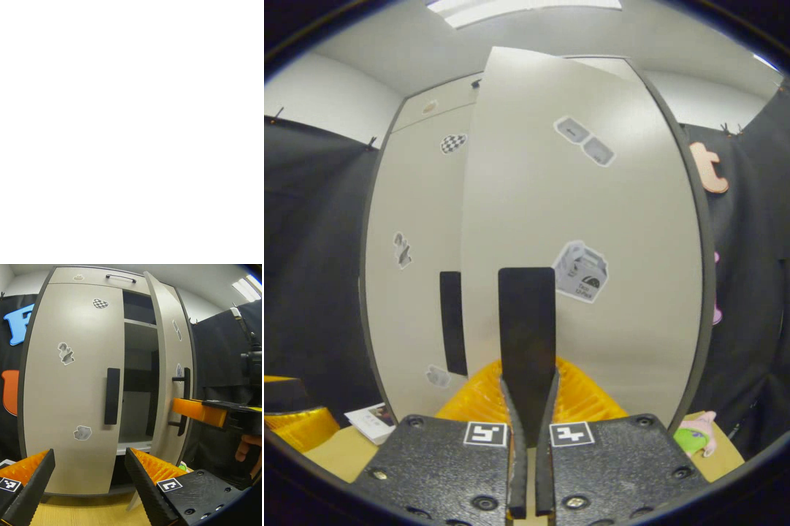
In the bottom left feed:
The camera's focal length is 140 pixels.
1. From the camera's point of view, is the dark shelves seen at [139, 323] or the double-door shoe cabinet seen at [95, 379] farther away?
dark shelves
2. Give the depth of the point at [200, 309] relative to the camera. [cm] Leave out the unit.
133.9
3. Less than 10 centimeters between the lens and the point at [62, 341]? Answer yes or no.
No.
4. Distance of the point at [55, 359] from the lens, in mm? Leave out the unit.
288
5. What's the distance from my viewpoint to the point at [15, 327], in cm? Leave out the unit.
52.3
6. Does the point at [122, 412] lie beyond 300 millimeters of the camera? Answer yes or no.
Yes.
